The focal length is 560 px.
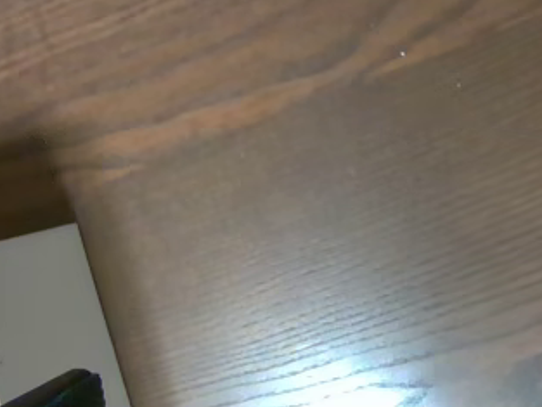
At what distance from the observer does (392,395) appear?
12.75 inches

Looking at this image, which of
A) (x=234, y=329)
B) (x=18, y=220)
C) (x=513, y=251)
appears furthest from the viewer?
(x=18, y=220)

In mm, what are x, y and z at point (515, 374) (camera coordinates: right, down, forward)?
(141, 99, 307)

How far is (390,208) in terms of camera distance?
0.32 metres

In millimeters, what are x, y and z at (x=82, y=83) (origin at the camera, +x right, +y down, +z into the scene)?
(-109, -70, 349)

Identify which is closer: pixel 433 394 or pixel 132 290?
pixel 433 394

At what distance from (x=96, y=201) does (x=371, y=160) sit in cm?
16.7

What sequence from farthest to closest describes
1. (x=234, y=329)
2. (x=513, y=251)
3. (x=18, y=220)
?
(x=18, y=220) > (x=234, y=329) > (x=513, y=251)

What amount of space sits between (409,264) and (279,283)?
7.7 centimetres

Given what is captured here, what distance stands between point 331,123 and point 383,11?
68mm

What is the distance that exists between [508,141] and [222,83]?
0.16 meters

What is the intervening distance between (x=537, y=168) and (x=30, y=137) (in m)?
0.30

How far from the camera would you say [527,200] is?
11.70 inches

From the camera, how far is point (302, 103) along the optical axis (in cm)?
32.1

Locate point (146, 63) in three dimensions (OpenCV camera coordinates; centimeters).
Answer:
(-7.0, -8.1, 33.9)

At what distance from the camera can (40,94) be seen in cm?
35.5

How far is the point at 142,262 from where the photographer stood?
0.35 meters

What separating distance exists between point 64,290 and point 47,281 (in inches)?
0.51

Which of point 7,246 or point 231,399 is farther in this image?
point 231,399

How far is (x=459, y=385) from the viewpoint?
31.4cm

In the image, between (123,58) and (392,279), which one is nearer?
(392,279)

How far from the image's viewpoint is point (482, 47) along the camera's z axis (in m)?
0.30

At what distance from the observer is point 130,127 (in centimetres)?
34.4
